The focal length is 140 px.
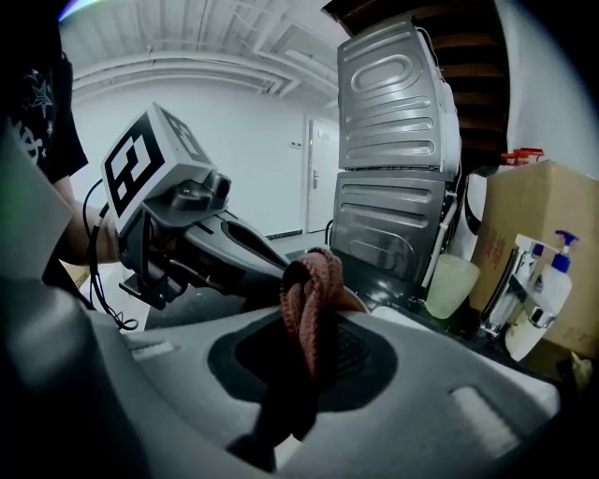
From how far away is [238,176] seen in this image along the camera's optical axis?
1673 millimetres

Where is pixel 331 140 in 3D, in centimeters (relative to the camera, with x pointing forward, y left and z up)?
(234.6, -55.4, 177.3)

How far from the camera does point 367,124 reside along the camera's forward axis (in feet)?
1.67

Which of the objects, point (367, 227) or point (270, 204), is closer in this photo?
point (367, 227)

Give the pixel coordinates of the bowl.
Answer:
(356, 297)

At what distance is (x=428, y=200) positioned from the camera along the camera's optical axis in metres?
0.40

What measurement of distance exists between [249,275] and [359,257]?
68.5 centimetres

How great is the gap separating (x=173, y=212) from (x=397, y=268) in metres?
0.69

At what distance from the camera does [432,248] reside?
1.356 ft

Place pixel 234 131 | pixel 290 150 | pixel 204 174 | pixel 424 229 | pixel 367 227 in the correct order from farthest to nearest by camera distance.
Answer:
pixel 290 150
pixel 234 131
pixel 367 227
pixel 424 229
pixel 204 174

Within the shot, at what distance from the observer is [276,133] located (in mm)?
1788

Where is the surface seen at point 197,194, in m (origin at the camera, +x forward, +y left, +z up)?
(0.093, 0.081, 0.032)

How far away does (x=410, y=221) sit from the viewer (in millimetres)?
468

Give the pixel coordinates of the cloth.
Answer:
[308, 300]

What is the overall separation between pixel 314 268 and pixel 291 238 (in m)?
2.31

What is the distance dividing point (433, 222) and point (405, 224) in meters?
0.11

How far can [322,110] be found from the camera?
81.63 inches

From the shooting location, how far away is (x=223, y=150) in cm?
146.4

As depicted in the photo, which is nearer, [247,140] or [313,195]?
[247,140]
